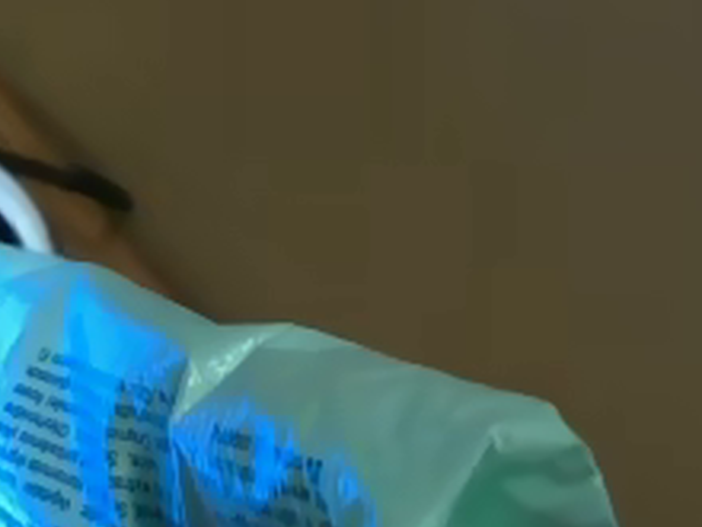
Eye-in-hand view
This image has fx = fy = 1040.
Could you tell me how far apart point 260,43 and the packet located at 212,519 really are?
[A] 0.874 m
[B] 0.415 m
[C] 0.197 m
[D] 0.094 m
C
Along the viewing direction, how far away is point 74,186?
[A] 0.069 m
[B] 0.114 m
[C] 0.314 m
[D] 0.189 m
C
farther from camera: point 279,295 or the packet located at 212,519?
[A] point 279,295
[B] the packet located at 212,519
A
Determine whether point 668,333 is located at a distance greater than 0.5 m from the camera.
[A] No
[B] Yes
A
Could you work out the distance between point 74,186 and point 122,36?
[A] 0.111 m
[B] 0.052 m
B
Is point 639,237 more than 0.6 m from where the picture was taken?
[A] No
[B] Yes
A
